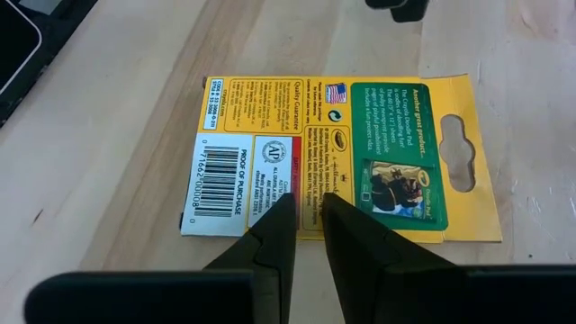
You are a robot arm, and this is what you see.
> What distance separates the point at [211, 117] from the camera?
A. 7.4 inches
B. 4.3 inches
B. 4.3 inches
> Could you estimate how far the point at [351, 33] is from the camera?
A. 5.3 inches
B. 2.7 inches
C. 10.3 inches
A. 5.3 inches
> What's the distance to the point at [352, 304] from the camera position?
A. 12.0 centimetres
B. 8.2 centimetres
B. 8.2 centimetres
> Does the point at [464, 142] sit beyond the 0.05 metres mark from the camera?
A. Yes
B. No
A. Yes
